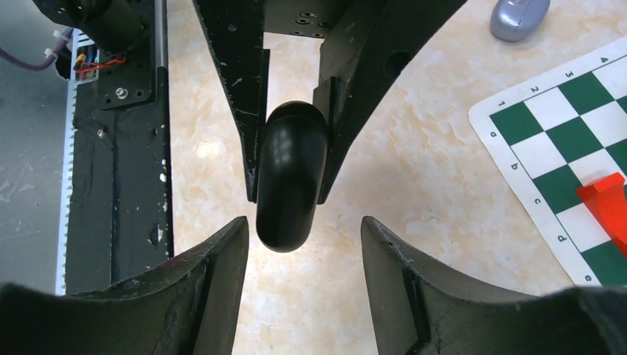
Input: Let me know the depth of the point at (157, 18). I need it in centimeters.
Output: 41cm
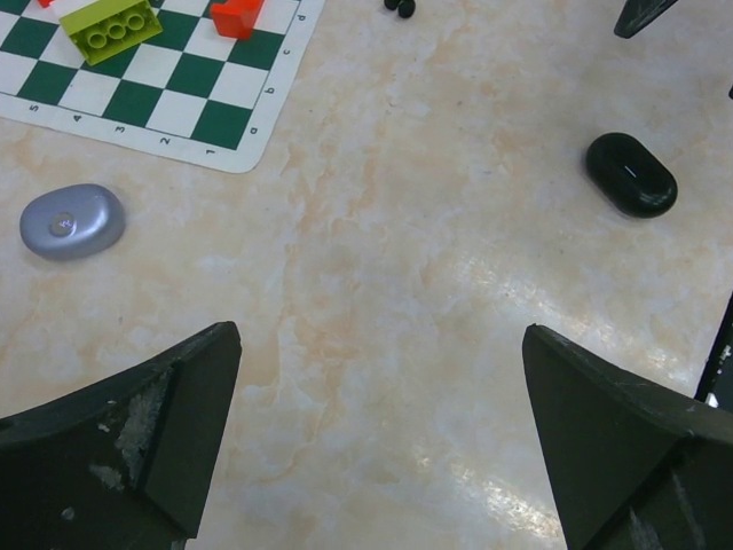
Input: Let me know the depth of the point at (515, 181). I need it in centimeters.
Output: 35cm
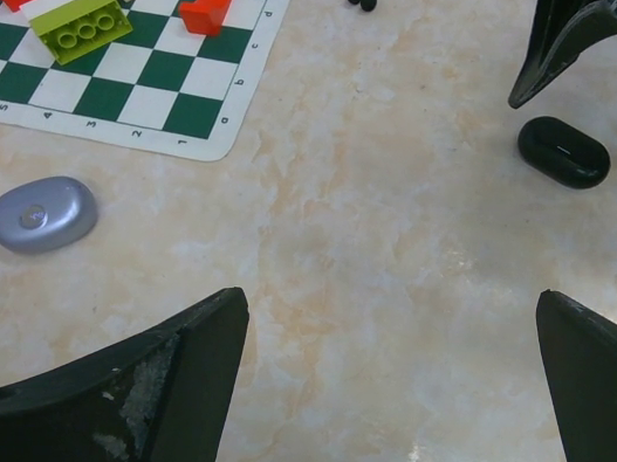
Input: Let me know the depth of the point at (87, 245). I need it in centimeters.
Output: 37cm
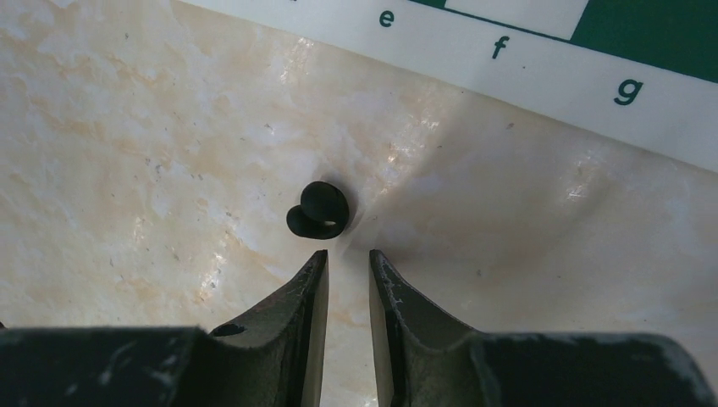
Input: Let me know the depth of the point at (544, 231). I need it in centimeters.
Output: 12cm
